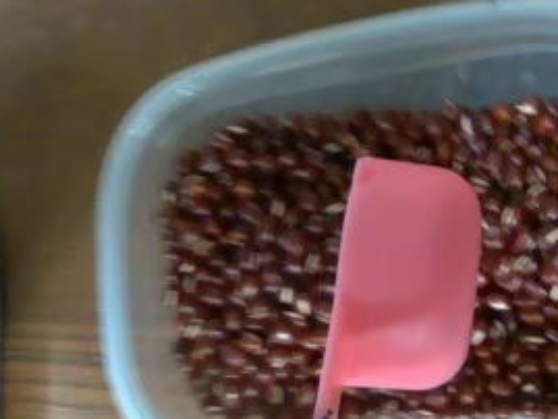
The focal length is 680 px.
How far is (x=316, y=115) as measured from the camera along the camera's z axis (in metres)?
0.199

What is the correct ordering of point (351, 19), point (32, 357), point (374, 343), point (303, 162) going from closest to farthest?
1. point (374, 343)
2. point (303, 162)
3. point (351, 19)
4. point (32, 357)

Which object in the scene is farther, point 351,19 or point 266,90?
point 351,19

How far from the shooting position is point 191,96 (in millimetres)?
195

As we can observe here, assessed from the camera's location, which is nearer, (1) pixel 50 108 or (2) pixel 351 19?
(2) pixel 351 19

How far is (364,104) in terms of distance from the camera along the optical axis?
0.194 meters

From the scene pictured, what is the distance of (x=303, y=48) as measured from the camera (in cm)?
17.5

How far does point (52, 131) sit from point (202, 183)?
0.472 ft

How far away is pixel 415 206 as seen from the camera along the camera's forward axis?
0.377ft

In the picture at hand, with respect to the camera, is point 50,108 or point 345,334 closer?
point 345,334

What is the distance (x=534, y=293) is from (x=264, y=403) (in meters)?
0.083

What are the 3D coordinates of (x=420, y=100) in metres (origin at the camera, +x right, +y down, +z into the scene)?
(0.041, -0.031, 0.189)

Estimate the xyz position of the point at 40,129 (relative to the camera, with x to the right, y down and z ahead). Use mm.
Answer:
(-110, -37, 326)

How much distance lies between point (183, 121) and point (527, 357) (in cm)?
11.8

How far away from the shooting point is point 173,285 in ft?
0.683

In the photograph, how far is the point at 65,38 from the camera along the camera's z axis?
0.321 m

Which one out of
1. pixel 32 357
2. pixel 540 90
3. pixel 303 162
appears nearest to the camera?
pixel 540 90

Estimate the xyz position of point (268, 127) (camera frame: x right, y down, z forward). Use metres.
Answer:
(-0.002, -0.024, 0.203)

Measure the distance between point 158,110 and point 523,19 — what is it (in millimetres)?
103

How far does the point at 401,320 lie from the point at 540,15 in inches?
3.26

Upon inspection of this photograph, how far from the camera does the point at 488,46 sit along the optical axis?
158 millimetres

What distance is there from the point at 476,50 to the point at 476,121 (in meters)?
0.033

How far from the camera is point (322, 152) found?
0.199m
